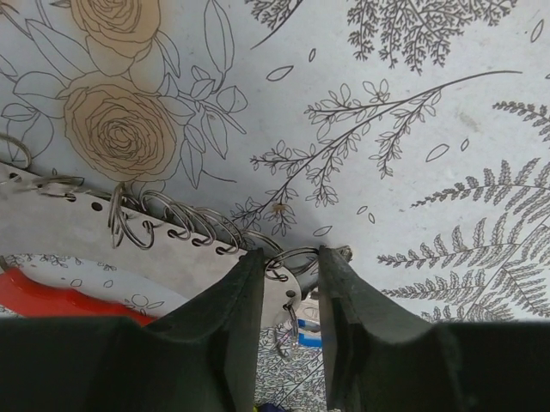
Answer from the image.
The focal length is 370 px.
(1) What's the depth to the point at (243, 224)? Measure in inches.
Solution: Around 5.8 in.
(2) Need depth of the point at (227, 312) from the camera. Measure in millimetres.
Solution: It's about 82 mm away.
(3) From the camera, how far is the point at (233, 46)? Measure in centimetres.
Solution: It's 11.1 cm away.
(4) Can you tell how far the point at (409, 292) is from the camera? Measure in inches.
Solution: About 6.3 in from the camera.
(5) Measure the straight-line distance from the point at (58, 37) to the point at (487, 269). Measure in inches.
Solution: About 6.9 in, straight-line.
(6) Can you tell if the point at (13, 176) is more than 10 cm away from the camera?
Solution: yep
